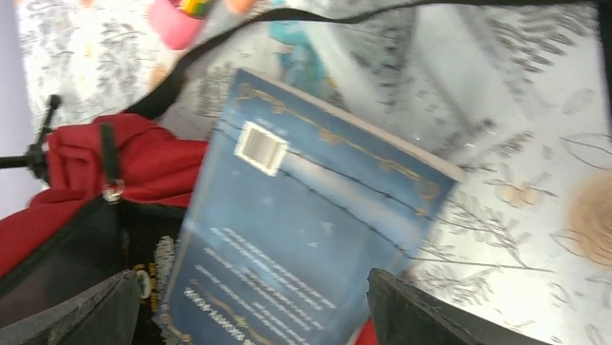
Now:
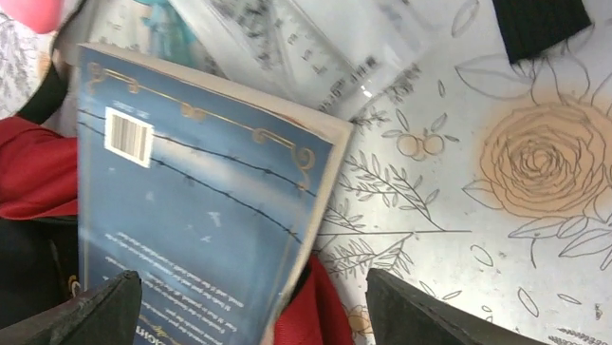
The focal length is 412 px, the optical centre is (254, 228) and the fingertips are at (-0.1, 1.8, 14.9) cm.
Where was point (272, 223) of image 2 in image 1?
[382, 239]
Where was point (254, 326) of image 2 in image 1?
[342, 327]
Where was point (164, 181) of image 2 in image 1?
[286, 189]
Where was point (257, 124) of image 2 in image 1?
[387, 156]
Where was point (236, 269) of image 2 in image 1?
[336, 274]
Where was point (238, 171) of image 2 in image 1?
[359, 191]
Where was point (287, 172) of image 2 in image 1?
[407, 198]
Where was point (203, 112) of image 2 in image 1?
[340, 139]
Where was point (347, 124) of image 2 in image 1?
[459, 169]
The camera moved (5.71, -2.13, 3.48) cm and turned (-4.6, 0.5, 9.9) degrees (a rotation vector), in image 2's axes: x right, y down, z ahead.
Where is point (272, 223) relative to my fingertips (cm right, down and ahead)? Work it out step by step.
Same point in image 1: (382, 239)
Lens distortion: small
Without the rotation = (382, 239) rotated by (4.6, -0.5, -9.9) degrees = (376, 184)
Disparity in x = 376 − 272 = 104 px
Pixels from centre = 376 − 254 = 122 px
Depth = (focal length × move right − pixels from centre × move ahead) ÷ disparity = (412 × 5.71 − 122 × 3.48) ÷ 104 = (2352.52 − 424.56) ÷ 104 = 1927.96 ÷ 104 = 18.5 cm
Right of the camera = (x − centre x) × depth ÷ focal length = (272 − 254) × 18.5 ÷ 412 = 0.8 cm
Down from the camera = (y − centre y) × depth ÷ focal length = (223 − 228) × 18.5 ÷ 412 = -0.2 cm
From the fingertips = (right, down, depth) − fingertips = (0.8, -0.2, 18.5) − (-0.1, 1.8, 14.9) = (0.9, -2.0, 3.6) cm
Is that point where the fingertips would close? no
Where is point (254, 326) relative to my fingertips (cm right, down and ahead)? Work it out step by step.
Same point in image 1: (342, 327)
Lens distortion: small
Without the rotation = (342, 327) rotated by (4.6, -0.5, -9.9) degrees = (350, 277)
Disparity in x = 350 − 254 = 96 px
Pixels from centre = 350 − 254 = 96 px
Depth = (focal length × move right − pixels from centre × move ahead) ÷ disparity = (412 × 5.71 − 96 × 3.48) ÷ 96 = (2352.52 − 334.08) ÷ 96 = 2018.44 ÷ 96 = 21.0 cm
Right of the camera = (x − centre x) × depth ÷ focal length = (254 − 254) × 21.0 ÷ 412 = 0.0 cm
Down from the camera = (y − centre y) × depth ÷ focal length = (326 − 228) × 21.0 ÷ 412 = 5.0 cm
From the fingertips = (right, down, depth) − fingertips = (0.0, 5.0, 21.0) − (-0.1, 1.8, 14.9) = (0.1, 3.2, 6.1) cm
Is that point where the fingertips would close? no
